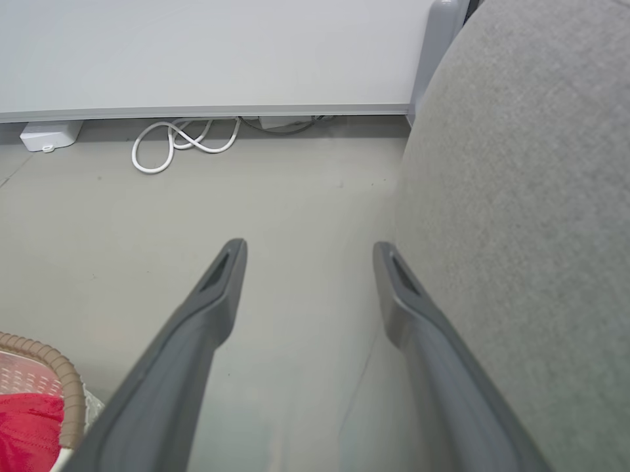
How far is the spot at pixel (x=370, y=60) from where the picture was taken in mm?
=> 499
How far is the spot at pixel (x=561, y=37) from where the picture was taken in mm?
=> 127
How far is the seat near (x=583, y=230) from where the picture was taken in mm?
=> 97
